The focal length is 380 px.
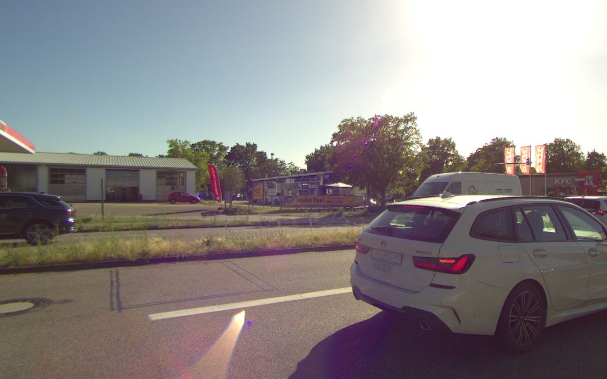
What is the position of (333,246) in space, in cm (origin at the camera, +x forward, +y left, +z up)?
(989, -81, -143)

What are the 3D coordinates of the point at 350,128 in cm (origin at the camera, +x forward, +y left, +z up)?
(3424, -432, 529)

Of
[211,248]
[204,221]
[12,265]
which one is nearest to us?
[12,265]

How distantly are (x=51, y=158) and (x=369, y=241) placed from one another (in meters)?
55.6

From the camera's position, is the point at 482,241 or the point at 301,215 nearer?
the point at 482,241

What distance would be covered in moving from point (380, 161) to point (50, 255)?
88.2 ft

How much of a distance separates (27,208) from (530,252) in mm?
14060

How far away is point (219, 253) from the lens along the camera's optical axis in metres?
8.61

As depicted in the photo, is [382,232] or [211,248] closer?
[382,232]

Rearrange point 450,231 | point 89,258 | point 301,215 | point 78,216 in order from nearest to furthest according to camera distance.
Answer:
point 450,231
point 89,258
point 78,216
point 301,215

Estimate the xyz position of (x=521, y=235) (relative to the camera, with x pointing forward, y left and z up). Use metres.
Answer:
(3.67, -2.18, -0.44)

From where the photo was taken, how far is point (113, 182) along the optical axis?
5223 cm

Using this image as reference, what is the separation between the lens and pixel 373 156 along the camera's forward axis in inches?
1176

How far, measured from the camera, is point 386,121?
31.2 metres

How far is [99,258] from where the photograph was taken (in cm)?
759

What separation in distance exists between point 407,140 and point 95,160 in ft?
134

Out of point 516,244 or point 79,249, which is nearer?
point 516,244

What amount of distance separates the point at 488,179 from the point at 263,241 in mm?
12307

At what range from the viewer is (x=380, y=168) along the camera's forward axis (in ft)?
105

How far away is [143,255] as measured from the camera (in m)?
8.01

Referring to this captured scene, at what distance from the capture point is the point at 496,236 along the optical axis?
3502 millimetres

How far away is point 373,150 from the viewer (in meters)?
30.6

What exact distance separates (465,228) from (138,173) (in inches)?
2173
